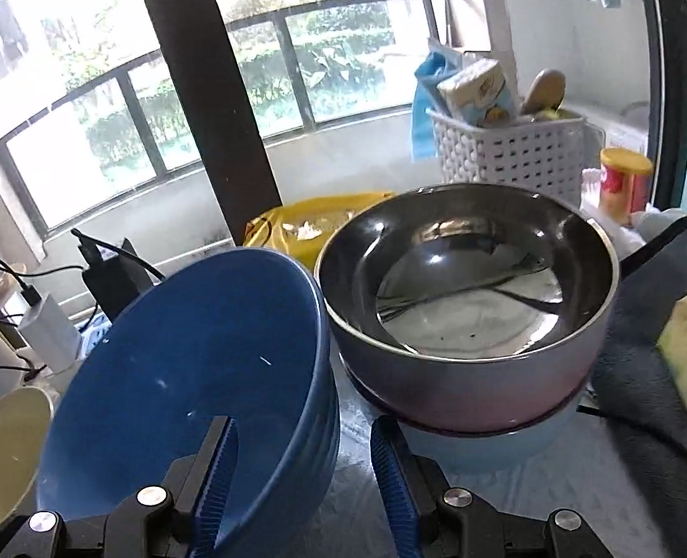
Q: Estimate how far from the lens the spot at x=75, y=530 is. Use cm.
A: 5.1 centimeters
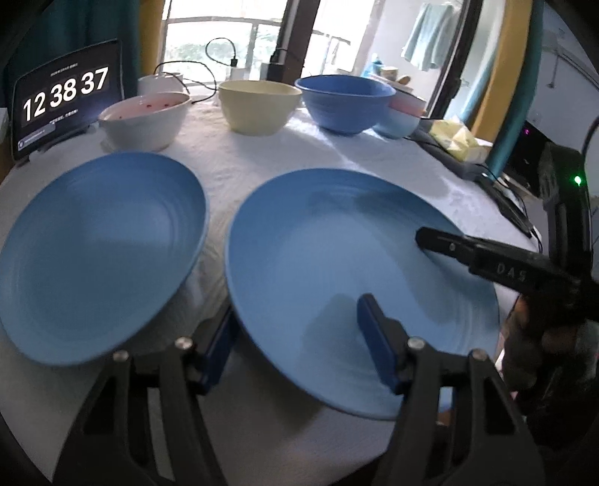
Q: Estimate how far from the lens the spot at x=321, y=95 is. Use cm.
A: 27.0 centimeters
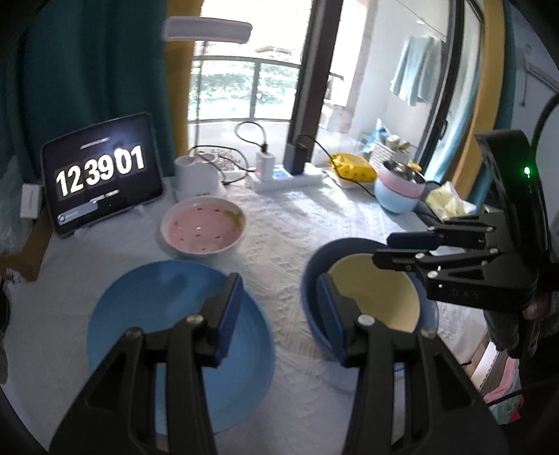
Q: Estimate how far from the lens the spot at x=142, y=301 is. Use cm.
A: 19.8 centimeters
